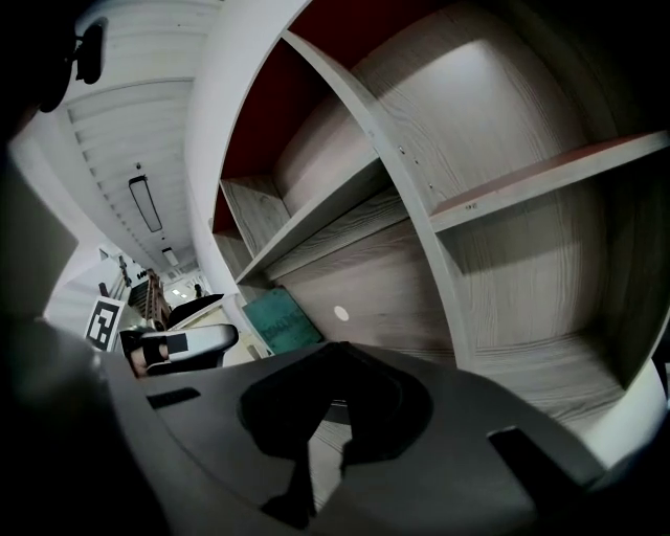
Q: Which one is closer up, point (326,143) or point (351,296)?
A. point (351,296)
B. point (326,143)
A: B.
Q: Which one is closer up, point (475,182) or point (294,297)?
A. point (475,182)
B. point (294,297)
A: A.
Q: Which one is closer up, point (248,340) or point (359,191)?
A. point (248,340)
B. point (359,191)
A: B.
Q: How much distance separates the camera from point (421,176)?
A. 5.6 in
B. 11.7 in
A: A.
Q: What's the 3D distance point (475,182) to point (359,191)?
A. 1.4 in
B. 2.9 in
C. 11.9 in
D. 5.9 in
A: D.
